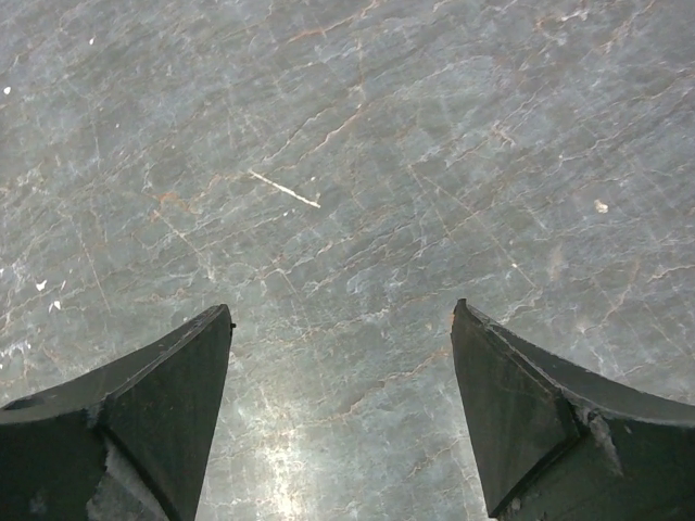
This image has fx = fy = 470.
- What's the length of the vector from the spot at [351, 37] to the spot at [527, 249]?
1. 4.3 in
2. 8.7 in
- 2
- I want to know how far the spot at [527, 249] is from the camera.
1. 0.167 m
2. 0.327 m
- 2
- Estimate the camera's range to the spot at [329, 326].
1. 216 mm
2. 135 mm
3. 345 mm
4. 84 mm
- 3
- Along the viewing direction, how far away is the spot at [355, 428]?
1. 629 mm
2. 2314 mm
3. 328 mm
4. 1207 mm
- 3
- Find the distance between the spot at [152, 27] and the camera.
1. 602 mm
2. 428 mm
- 2
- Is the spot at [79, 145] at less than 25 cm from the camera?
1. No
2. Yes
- 1
